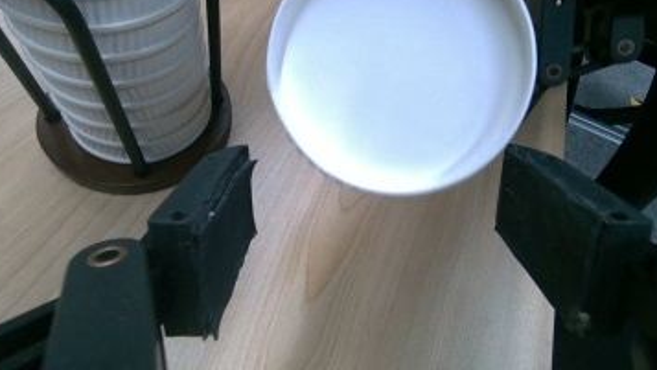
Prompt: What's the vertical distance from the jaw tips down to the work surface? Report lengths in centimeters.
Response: I'd estimate 11.6 cm.

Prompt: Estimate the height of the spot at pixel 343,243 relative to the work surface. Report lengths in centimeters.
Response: It's 0.0 cm up.

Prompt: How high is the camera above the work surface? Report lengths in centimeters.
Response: It's 20.9 cm up.

